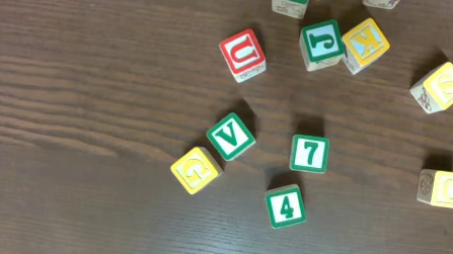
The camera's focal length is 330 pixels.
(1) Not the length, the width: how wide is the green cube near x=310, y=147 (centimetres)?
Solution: about 3.1 cm
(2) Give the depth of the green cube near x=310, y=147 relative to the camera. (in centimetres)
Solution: about 27.5 cm
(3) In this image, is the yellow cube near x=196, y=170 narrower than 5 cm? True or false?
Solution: true
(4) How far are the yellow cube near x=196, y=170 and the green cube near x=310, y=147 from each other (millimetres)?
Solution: about 98 mm
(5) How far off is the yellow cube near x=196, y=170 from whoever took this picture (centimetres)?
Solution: about 27.7 cm
